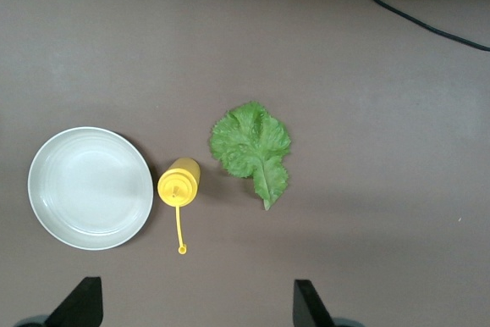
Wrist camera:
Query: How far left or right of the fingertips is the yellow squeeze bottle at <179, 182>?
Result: 3.6 cm left
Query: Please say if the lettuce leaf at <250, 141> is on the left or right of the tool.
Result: right
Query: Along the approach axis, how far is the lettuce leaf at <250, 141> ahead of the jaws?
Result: 35.6 cm
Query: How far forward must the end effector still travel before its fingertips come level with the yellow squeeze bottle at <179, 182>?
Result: 22.2 cm
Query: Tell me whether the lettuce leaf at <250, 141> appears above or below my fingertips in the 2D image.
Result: above
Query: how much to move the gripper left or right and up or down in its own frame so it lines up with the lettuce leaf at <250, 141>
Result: 5.9 cm right, 6.0 cm up
